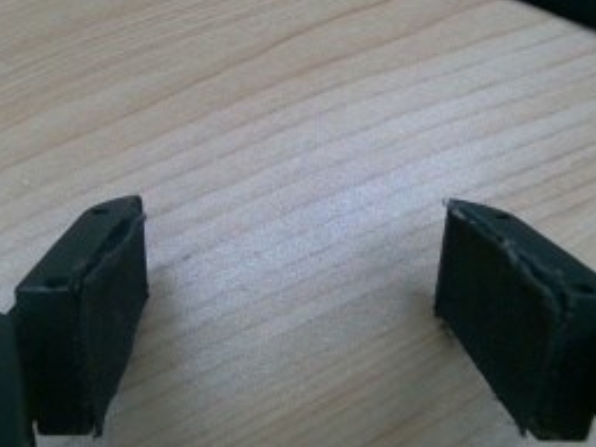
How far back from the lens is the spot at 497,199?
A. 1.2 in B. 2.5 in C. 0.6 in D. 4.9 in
D
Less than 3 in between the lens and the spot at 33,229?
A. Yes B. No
B
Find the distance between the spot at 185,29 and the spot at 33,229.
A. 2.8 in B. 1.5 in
A
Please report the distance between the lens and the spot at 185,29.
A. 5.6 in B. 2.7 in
A
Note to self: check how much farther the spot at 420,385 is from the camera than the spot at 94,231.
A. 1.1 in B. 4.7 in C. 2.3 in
A
